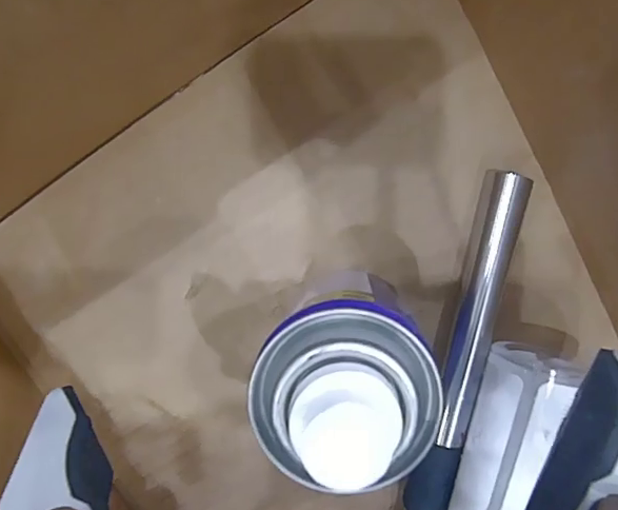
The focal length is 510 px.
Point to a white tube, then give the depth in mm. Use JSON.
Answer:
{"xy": [503, 433], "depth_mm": 166}

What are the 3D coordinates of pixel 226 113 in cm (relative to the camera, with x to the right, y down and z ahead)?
(-3.1, -5.0, 20.3)

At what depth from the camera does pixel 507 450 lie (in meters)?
0.164

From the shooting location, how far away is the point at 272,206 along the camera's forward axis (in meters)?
0.204

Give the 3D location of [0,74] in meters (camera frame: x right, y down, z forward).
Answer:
(-0.075, -0.042, 0.134)

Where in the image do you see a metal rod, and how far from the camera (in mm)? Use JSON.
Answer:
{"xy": [482, 275], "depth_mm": 185}

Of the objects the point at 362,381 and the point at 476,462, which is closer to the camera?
the point at 362,381

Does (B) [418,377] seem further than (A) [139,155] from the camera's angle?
No

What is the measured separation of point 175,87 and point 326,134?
0.057 m

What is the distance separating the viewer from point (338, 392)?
98 mm

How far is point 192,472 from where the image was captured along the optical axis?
21.6 centimetres

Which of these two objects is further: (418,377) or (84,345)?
(84,345)

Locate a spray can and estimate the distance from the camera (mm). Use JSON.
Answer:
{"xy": [345, 401], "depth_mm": 96}

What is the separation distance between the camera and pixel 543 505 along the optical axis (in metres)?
0.083

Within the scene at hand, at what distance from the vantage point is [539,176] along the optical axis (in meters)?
0.192

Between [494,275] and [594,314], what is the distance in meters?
0.049

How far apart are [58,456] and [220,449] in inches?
5.06

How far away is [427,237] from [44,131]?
134 mm

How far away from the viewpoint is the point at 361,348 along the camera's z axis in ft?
0.354

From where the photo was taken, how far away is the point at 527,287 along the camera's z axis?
0.638 feet
